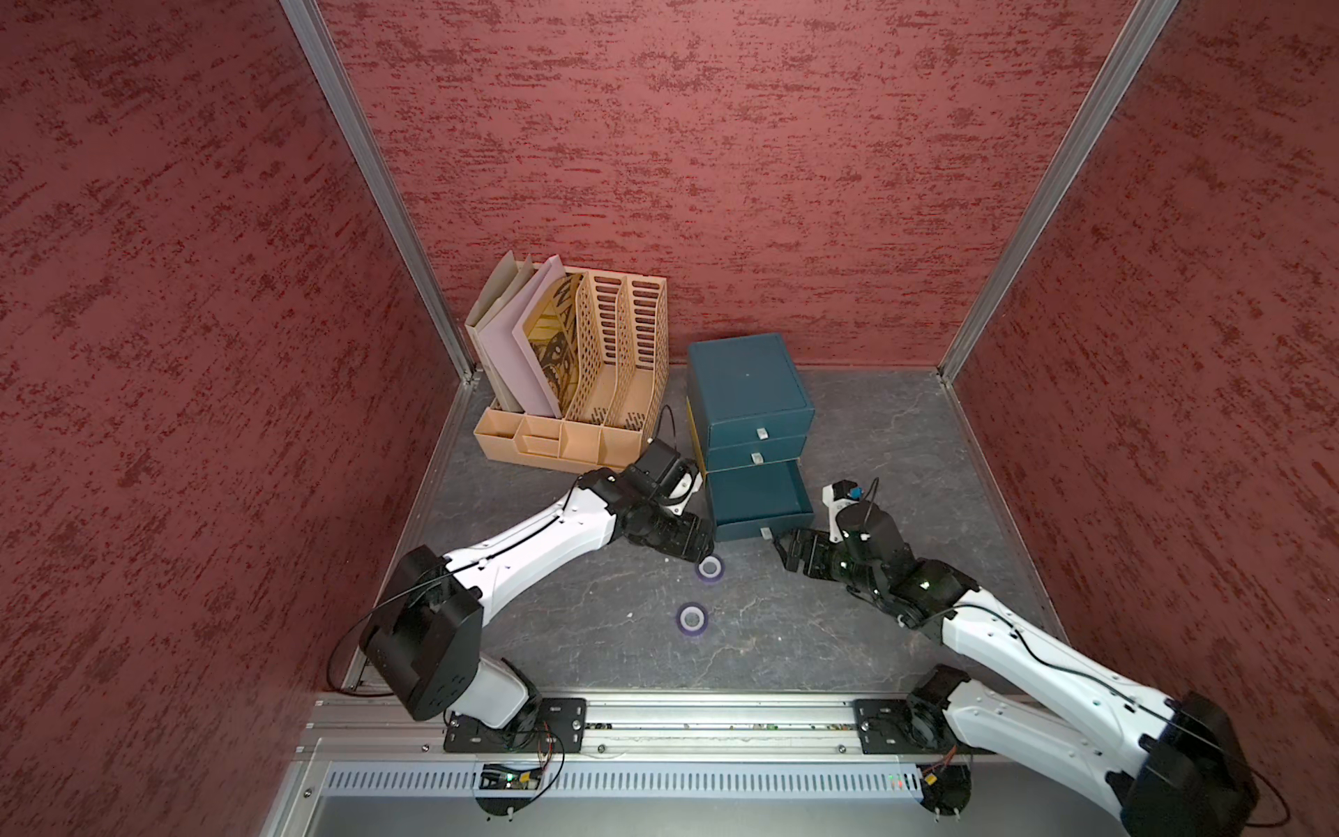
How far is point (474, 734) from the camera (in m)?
0.745
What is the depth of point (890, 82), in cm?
78.9
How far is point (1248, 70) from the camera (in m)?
0.609
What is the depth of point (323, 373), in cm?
78.0
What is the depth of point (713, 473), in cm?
95.7
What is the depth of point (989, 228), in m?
0.991
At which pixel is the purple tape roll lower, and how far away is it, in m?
(692, 619), 0.857 m
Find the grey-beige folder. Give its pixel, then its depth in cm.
(507, 282), 94.7 cm
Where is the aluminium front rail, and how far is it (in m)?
(637, 747), 0.748 m
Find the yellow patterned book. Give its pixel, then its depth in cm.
(554, 327), 99.1 cm
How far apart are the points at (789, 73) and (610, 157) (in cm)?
31.8
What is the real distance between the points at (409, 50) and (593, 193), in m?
0.331
